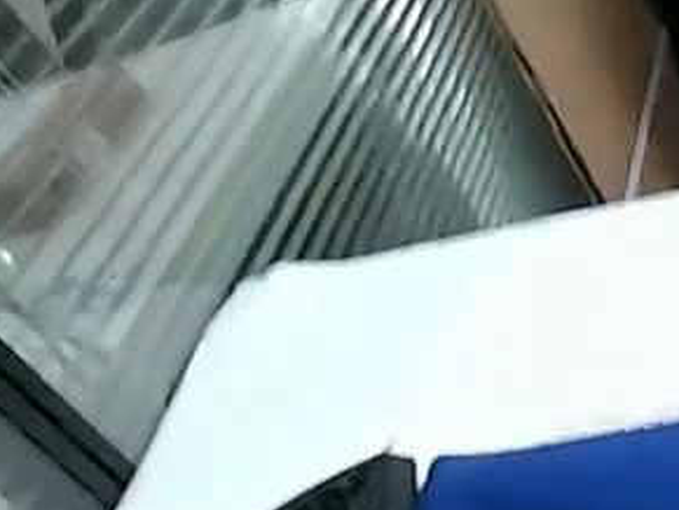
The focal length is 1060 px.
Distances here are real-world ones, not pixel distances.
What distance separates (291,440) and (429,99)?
0.570 meters

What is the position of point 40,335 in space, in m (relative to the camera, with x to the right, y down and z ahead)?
(-0.190, 0.052, 0.705)

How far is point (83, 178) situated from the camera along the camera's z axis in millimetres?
751

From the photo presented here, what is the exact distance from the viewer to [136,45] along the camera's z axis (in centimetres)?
80.2

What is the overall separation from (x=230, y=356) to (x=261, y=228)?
0.232 metres

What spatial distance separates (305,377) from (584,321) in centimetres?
16.4

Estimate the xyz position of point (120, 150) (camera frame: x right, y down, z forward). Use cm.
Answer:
(-15.3, -7.3, 77.7)

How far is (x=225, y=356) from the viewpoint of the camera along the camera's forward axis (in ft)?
2.148

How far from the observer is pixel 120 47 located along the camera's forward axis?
0.791 m

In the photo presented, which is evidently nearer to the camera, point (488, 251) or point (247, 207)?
point (488, 251)

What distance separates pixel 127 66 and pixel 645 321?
0.445 metres

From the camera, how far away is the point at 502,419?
1.683ft

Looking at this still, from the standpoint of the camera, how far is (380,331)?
600 mm

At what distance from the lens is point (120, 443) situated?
0.741m

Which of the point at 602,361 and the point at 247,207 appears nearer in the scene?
the point at 602,361

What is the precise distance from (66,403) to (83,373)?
2.3 centimetres

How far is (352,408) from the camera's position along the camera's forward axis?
569 mm

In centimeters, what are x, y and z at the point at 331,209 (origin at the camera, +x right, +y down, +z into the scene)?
(-0.7, -4.0, 93.6)

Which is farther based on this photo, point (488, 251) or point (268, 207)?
point (268, 207)

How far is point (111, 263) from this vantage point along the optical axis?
0.756m

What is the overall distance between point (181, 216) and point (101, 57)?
0.124 m
